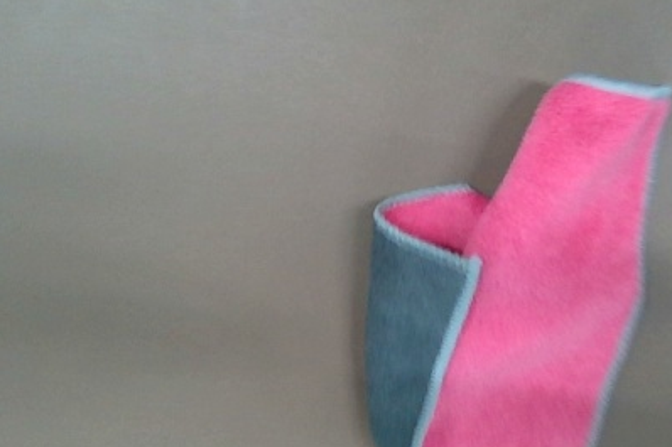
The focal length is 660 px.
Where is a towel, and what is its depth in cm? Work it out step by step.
Location: (505, 297)
Endpoints: (372, 273), (638, 311)
Size in pixels = √((638 − 372)² + (311 − 273)²) = 269 px
Actual size ≈ 13.4 cm
Distance from the camera = focal length × actual size ÷ size in pixels = 660 × 13.4 ÷ 269 = 32.9 cm
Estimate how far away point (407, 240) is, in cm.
30.0
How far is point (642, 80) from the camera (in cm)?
31.5
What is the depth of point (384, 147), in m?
0.325
